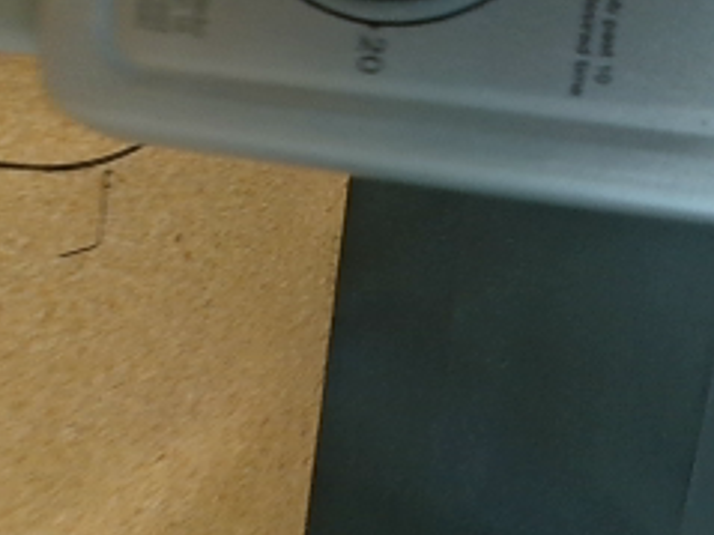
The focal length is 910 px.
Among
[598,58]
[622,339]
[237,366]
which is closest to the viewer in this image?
[598,58]

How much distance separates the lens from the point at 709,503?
444 millimetres

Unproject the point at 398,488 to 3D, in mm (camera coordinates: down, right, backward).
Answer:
(120, 23, -503)

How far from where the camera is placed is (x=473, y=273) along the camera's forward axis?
47.1 cm

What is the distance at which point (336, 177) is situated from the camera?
46.0cm

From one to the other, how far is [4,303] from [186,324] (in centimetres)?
10.2

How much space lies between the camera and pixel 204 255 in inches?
13.25

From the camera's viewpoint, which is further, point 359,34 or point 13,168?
point 13,168

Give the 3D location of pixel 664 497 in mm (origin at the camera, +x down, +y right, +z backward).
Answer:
(113, 151, -452)

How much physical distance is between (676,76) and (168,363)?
254 millimetres

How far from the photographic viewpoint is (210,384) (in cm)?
36.1

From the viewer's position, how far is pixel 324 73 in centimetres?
10.5

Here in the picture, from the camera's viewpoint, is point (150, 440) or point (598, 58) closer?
point (598, 58)

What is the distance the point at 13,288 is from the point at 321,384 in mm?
278

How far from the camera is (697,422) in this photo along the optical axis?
1.444 ft

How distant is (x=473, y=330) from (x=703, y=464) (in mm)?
128

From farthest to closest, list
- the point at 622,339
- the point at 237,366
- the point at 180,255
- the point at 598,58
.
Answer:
the point at 622,339 → the point at 237,366 → the point at 180,255 → the point at 598,58

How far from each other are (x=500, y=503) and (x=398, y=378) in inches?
3.29

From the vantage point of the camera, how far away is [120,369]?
294mm

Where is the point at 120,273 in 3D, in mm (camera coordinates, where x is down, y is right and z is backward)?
(2, -72, -284)

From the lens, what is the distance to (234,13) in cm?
10.6

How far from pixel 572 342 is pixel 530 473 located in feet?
0.241

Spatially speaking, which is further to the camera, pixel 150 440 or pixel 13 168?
pixel 150 440
